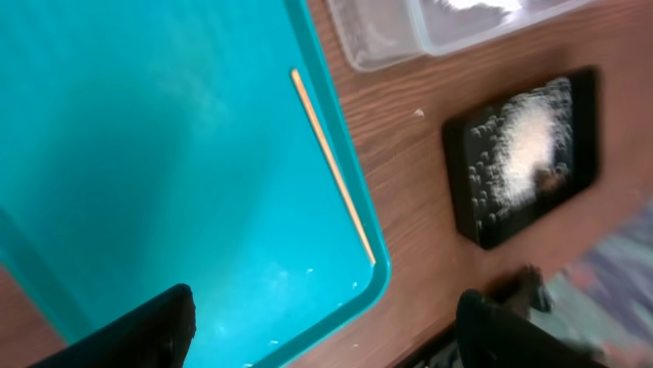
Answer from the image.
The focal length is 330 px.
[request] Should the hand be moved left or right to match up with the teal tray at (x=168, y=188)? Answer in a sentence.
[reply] Horizontally, the teal tray at (x=168, y=188) is offset from the gripper to the left.
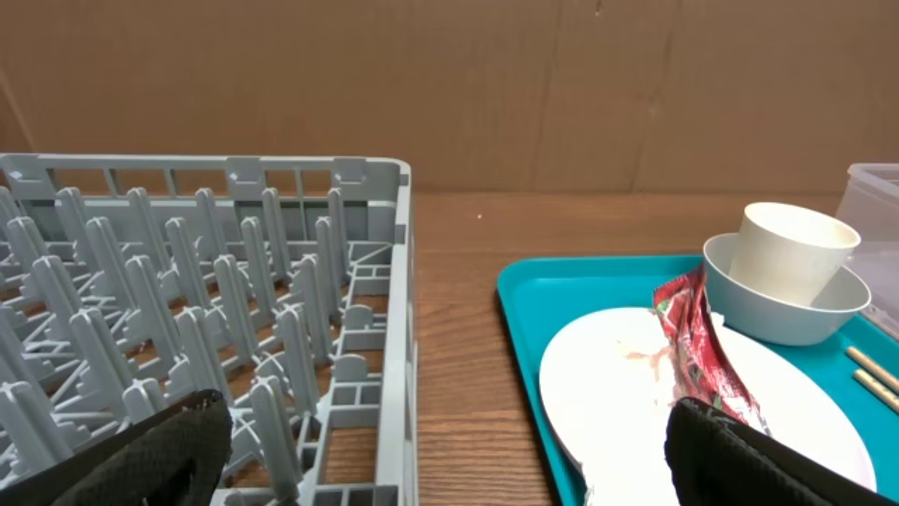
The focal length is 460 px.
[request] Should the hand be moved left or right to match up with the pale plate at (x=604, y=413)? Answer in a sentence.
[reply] Horizontally, the pale plate at (x=604, y=413) is offset from the gripper to the right.
